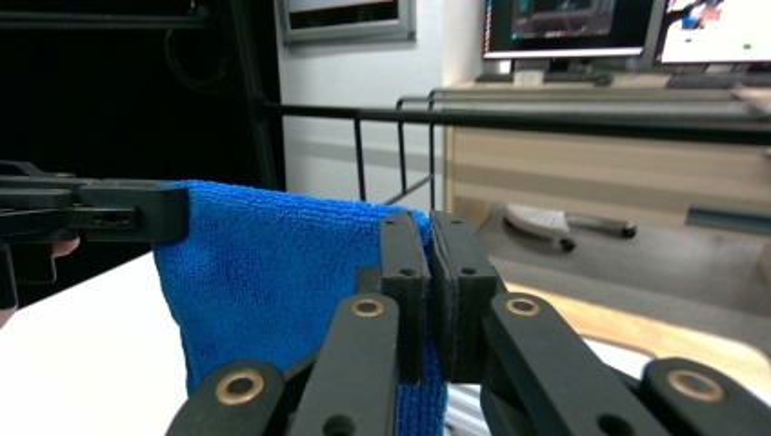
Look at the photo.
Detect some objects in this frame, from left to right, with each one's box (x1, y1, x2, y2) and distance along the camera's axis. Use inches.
1. black metal rail: [0, 11, 213, 31], 42.0 in
2. black metal rail: [258, 91, 771, 209], 47.5 in
3. wooden desk: [442, 84, 771, 227], 50.4 in
4. wooden desk: [446, 73, 673, 98], 54.4 in
5. black keyboard: [475, 71, 613, 85], 60.1 in
6. computer monitor: [484, 0, 653, 60], 64.9 in
7. office chair: [504, 203, 636, 253], 71.7 in
8. wooden desk: [506, 282, 771, 403], 15.6 in
9. computer monitor: [655, 0, 771, 65], 51.7 in
10. black keyboard: [666, 73, 771, 89], 47.8 in

